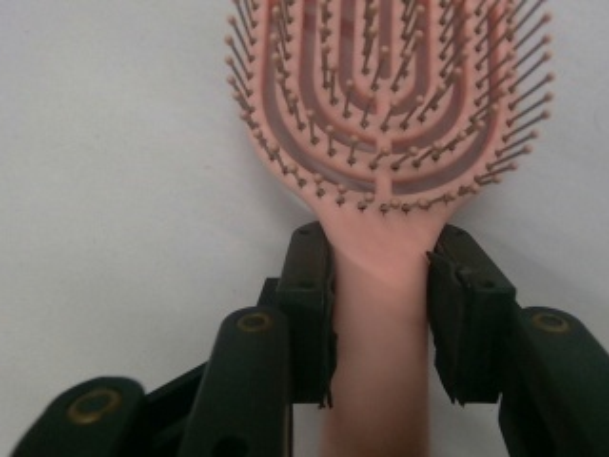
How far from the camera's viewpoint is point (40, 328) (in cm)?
11.3

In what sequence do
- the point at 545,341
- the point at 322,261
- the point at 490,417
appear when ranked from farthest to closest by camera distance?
the point at 490,417, the point at 322,261, the point at 545,341

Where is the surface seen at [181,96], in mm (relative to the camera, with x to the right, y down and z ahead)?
(-33, -36, 116)

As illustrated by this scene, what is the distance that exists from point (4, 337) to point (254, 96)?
0.09 meters

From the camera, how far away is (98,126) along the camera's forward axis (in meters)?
0.12

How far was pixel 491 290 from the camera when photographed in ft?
0.22

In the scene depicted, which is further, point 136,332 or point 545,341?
point 136,332

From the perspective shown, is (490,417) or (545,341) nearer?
(545,341)

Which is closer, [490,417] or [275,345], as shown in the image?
[275,345]

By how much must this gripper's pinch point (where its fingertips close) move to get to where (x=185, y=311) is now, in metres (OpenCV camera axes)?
(-0.050, 0.013, 0.000)

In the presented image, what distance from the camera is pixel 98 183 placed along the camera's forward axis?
0.12 meters

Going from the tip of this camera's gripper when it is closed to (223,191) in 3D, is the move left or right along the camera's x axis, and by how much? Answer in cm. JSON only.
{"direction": "left", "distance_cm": 4.0}

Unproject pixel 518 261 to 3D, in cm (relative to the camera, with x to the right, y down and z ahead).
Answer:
(5.8, 0.9, 10.6)

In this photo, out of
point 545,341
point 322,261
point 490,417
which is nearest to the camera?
point 545,341

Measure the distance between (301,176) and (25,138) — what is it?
0.08 meters

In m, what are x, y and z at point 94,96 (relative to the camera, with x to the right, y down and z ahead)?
(-0.057, -0.036, 0.117)

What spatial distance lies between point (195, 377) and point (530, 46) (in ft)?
0.39

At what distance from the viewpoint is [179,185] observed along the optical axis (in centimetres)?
11.4

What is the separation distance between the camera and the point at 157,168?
0.12 meters

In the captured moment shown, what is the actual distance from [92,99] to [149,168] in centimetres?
2.5

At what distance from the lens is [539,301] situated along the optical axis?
0.10 metres

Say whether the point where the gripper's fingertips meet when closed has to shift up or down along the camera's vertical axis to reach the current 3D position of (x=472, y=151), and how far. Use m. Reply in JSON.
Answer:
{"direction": "up", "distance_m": 0.025}

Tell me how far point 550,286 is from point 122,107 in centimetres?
12.6

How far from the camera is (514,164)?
0.11 m

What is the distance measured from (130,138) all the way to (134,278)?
0.04 meters

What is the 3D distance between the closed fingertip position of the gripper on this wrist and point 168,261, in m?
0.06

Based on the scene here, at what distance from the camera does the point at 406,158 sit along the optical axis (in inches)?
3.39
